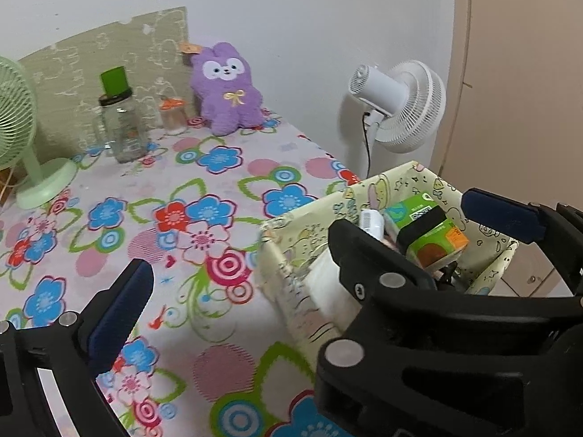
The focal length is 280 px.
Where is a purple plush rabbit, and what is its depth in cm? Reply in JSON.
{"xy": [221, 82], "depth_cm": 54.6}
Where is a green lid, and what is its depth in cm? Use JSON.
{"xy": [115, 82], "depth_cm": 43.6}
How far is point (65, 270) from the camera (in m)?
0.30
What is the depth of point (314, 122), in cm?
85.1
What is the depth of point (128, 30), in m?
0.49
